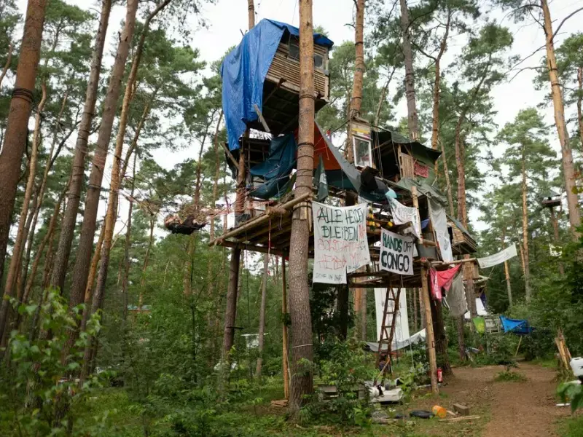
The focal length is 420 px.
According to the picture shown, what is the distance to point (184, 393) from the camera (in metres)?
6.43

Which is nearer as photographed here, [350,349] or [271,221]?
[350,349]

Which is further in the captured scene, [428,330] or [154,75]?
[154,75]

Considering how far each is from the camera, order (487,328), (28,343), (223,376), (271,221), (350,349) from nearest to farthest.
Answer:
(28,343), (223,376), (350,349), (271,221), (487,328)

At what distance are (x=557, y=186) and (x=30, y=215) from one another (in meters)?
31.8

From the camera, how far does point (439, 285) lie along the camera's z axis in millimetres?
12180

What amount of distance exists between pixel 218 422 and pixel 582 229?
4958 mm

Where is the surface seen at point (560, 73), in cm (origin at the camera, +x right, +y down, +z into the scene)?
(1278, -688, 1998)

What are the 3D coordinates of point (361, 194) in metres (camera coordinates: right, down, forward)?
(1.90, -0.66, 11.38)

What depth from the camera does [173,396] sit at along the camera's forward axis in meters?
6.37

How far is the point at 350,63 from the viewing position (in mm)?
23828

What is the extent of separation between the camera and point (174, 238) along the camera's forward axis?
21438 millimetres

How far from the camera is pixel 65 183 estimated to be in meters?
21.1

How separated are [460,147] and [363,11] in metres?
14.0

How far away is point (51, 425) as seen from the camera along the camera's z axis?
295cm

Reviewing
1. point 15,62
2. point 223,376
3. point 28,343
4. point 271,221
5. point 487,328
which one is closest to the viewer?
point 28,343

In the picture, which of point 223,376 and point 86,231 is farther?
point 86,231

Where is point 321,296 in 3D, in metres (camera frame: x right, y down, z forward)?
(0.81, 2.09, 11.23)

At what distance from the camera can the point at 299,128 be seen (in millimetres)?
8953

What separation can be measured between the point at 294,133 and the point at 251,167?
146 centimetres

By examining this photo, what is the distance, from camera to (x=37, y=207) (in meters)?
18.5

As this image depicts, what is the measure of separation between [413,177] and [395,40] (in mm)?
7519

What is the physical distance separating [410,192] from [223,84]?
5956 mm
